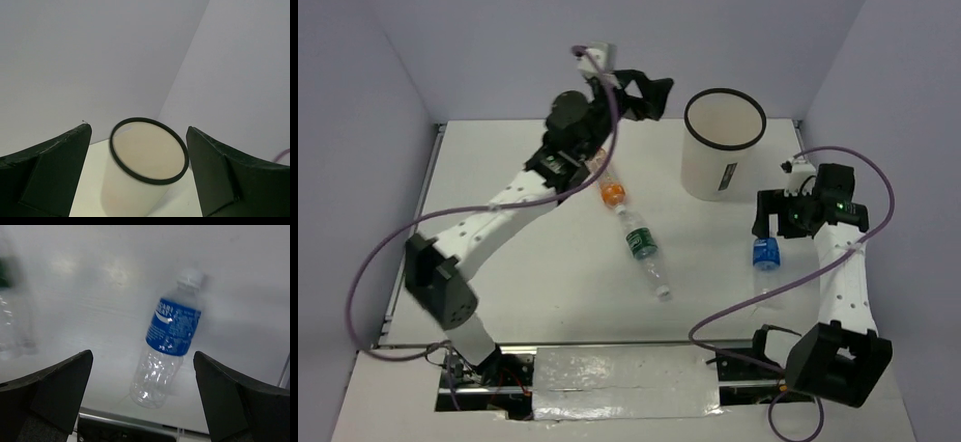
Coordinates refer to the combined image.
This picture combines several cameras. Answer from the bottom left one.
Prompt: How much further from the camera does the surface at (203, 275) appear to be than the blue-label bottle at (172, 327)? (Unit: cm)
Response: 3.5cm

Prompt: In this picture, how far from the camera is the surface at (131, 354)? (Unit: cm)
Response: 31.4cm

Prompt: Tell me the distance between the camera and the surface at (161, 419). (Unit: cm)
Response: 34.0cm

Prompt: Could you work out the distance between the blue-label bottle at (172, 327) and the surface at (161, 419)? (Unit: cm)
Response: 20.7cm

